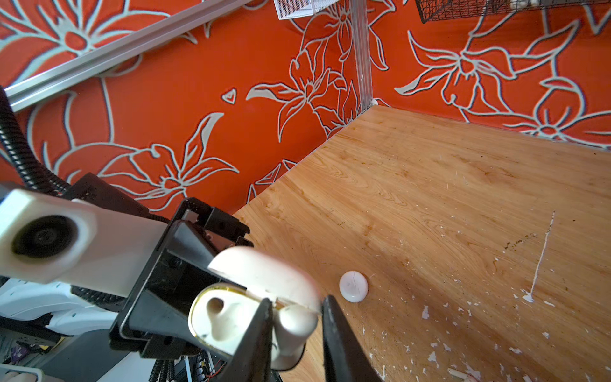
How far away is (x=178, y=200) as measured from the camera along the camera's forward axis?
1.930 ft

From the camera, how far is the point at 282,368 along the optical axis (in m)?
0.094

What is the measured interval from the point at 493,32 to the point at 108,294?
766 mm

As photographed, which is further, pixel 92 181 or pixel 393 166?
pixel 393 166

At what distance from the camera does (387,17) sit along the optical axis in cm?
63.9

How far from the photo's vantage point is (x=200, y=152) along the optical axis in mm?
574

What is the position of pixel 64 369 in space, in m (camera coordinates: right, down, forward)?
(-0.501, 0.370, 0.459)

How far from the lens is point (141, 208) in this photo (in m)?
0.209

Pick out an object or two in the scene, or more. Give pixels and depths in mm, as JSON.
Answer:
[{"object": "empty socket", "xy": [215, 306], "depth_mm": 97}, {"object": "table", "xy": [446, 204], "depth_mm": 448}, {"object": "small white disc", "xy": [353, 286], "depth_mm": 374}]

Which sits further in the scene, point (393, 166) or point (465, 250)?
point (393, 166)

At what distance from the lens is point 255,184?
713 mm

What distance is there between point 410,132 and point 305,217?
401mm

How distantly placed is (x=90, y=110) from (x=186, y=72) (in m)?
0.198

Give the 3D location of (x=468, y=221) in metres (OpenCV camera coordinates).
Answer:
(0.327, 0.066, 0.411)

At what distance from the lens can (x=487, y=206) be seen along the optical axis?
16.50 inches

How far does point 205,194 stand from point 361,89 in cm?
67.0

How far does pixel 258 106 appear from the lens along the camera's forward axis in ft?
2.045

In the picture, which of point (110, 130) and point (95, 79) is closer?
point (95, 79)
